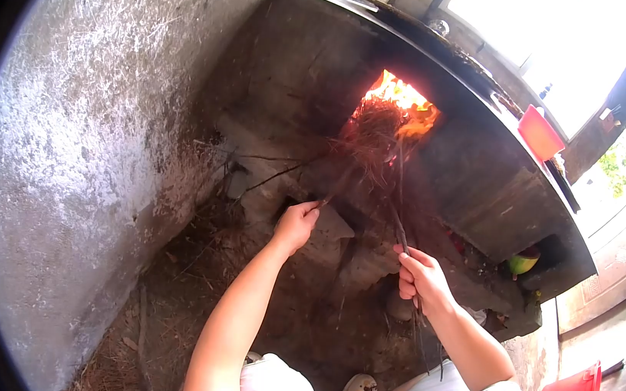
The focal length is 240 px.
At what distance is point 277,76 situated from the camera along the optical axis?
0.542 metres

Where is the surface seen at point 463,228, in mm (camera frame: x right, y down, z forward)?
(436, 95, 577)

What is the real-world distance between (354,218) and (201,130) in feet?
1.513

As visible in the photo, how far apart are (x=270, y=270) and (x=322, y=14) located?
20.03 inches

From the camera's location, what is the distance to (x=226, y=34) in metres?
0.391

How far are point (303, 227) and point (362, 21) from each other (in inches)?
16.80

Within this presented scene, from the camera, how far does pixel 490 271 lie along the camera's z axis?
553mm

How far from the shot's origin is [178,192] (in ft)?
2.030

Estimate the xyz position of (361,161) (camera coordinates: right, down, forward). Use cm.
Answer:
(10.9, -7.7, 52.6)

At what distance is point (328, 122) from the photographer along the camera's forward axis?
1.922ft

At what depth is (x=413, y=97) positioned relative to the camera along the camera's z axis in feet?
2.369

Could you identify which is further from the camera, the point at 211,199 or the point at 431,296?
the point at 211,199

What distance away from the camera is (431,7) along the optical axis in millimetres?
1060

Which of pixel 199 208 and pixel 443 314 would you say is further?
pixel 199 208

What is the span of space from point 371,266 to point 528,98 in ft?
5.626

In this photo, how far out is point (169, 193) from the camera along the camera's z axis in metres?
0.571

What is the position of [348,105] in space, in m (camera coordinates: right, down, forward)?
(0.080, -0.215, 0.527)

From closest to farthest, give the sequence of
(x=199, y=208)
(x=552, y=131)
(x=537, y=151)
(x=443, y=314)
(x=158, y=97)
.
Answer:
1. (x=443, y=314)
2. (x=158, y=97)
3. (x=552, y=131)
4. (x=537, y=151)
5. (x=199, y=208)

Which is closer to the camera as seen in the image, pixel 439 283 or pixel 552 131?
pixel 439 283

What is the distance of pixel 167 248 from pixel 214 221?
20.4cm

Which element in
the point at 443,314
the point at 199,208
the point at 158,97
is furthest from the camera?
the point at 199,208

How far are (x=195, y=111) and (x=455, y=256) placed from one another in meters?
0.748

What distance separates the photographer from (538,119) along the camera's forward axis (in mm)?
421
